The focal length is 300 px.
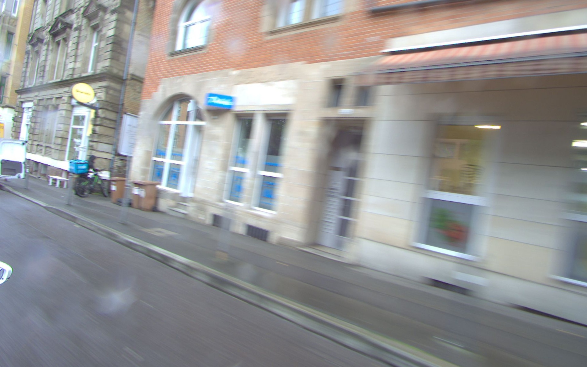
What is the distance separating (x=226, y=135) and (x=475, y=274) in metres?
6.48

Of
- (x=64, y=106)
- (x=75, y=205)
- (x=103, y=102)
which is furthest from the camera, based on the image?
(x=64, y=106)

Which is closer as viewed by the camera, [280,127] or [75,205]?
[75,205]

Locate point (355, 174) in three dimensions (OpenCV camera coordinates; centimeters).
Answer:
(170, -47, 847)

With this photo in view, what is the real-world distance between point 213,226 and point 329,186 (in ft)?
10.9

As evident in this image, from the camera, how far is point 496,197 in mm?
4543

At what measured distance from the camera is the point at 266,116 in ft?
25.3

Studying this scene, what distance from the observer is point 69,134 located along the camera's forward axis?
15660 millimetres

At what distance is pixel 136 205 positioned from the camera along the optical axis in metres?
9.83

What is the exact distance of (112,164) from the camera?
44.3 ft

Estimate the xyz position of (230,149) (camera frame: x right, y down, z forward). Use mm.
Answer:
(-1760, -1114, 8328)

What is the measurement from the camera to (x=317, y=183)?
262 inches

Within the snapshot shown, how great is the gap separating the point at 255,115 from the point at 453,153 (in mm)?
5543

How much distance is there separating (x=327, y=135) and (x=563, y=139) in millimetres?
4114

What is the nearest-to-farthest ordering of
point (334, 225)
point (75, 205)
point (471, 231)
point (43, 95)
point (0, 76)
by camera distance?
point (471, 231) < point (334, 225) < point (75, 205) < point (43, 95) < point (0, 76)

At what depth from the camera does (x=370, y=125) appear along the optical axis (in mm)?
6096

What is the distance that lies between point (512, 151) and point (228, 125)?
253 inches

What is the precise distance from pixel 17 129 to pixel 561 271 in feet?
96.0

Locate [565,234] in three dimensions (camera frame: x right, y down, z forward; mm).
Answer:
(3838, 587, 4273)

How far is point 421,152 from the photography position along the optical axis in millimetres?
5241

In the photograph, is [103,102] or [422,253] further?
[103,102]

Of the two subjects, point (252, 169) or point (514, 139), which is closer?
point (514, 139)

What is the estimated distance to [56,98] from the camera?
1662cm
